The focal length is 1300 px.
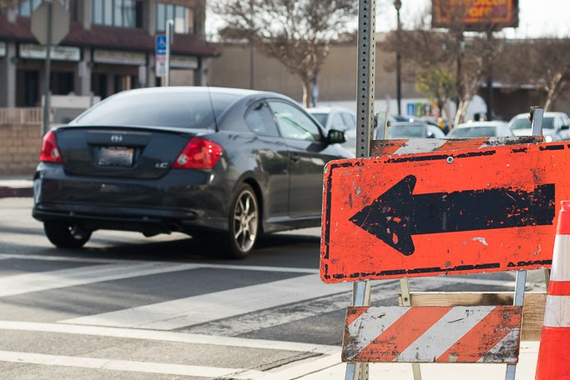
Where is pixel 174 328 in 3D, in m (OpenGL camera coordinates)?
(-0.71, -0.90, -8.40)

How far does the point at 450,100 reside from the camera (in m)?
79.3

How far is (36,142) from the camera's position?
1116 inches

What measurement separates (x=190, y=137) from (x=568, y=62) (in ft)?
205

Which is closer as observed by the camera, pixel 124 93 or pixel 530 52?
pixel 124 93

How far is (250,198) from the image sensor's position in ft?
40.2

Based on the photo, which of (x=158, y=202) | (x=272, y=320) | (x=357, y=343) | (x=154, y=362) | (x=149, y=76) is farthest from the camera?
(x=149, y=76)

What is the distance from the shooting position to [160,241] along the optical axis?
13.7m

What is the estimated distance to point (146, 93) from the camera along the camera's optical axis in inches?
498

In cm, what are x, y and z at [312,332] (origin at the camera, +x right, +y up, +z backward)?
(18, -92, -842)

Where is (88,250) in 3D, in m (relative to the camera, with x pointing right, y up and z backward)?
(-1.92, -0.59, -12.72)

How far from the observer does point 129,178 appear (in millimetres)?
11676

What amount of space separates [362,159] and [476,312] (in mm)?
831

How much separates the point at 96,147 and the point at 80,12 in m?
54.3

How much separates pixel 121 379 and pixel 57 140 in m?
5.42

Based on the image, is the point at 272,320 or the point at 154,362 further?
the point at 272,320

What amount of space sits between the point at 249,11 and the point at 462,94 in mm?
15914

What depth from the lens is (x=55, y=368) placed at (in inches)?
281

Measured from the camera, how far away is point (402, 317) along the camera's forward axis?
566cm

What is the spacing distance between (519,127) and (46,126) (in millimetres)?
20236

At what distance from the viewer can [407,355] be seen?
221 inches

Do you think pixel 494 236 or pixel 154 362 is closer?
pixel 494 236

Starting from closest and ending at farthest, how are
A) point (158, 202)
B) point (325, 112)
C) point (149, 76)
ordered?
point (158, 202), point (325, 112), point (149, 76)
